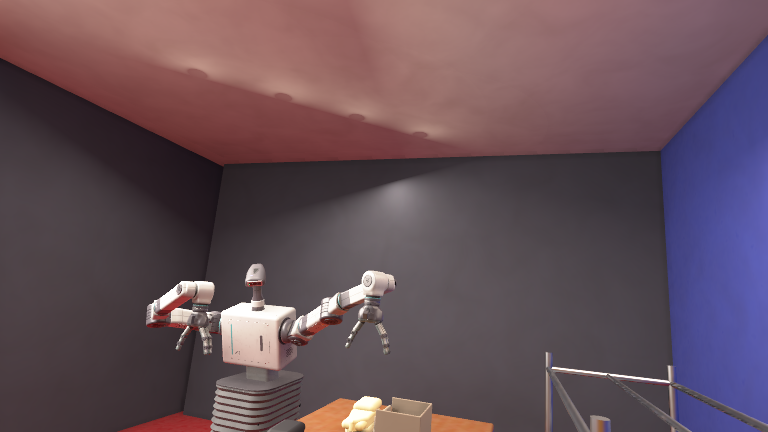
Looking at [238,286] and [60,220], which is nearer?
[60,220]

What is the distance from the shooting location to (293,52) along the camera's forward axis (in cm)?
227.9

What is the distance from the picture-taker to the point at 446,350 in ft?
11.032

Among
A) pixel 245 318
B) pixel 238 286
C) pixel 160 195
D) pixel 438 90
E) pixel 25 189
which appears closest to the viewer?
pixel 245 318

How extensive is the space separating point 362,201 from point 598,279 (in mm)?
2104

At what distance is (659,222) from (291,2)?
117.88 inches

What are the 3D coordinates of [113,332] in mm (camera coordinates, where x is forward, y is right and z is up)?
(3358, -2239, -964)

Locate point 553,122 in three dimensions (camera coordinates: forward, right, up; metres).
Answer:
(2.868, 1.198, 0.661)

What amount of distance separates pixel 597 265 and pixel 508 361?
1024 mm

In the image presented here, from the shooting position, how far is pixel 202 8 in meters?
1.975

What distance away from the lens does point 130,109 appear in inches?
127.26

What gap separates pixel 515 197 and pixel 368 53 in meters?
1.872

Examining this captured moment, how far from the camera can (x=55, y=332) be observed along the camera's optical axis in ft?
9.623

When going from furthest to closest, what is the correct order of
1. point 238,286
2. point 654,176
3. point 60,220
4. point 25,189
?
point 238,286 → point 654,176 → point 60,220 → point 25,189

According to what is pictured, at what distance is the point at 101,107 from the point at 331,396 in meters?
3.055

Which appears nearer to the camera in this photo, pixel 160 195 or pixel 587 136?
pixel 587 136

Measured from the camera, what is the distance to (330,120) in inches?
123.41

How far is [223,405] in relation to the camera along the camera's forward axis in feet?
6.448

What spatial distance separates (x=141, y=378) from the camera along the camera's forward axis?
142.40 inches

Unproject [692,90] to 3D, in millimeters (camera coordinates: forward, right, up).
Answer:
(2334, 1775, 722)

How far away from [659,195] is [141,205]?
4.301 m

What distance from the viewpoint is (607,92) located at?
7.962 feet

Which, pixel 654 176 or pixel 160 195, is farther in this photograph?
pixel 160 195
